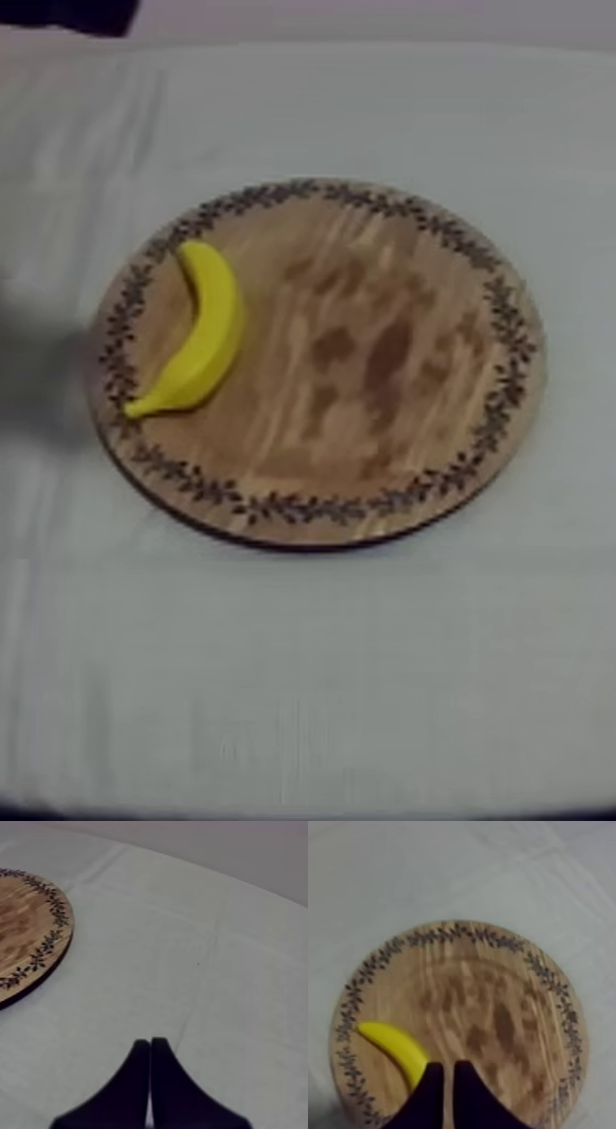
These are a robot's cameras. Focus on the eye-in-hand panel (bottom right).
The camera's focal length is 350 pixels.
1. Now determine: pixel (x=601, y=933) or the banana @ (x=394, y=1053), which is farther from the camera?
pixel (x=601, y=933)
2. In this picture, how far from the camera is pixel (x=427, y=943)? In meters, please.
0.485 m
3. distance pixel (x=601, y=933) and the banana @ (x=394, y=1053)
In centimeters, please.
37.6 cm
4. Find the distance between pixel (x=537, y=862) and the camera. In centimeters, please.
57.9 cm
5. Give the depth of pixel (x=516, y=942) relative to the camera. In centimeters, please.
50.9 cm
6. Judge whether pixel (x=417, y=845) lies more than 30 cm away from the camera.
yes
